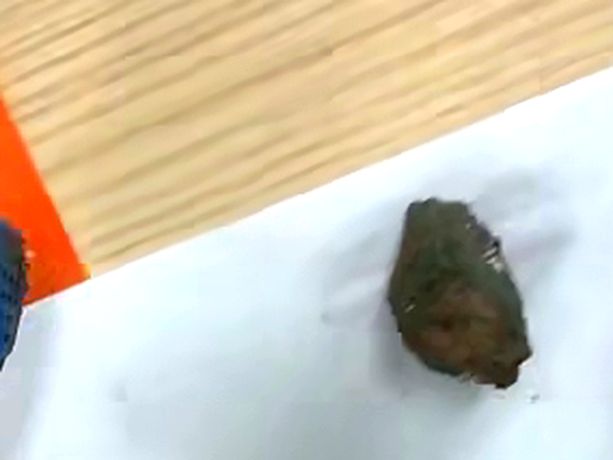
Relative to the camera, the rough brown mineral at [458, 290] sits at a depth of 0.121 m.
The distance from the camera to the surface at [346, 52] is 0.133 m.
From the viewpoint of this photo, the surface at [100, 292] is 0.138 m away.
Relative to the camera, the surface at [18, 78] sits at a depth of 0.132 m.
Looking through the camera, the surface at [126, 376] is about 0.141 m away.
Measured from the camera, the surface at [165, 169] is 0.136 m away.
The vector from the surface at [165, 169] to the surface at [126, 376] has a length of 0.036 m.
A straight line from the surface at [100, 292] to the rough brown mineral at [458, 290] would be 0.058 m long.
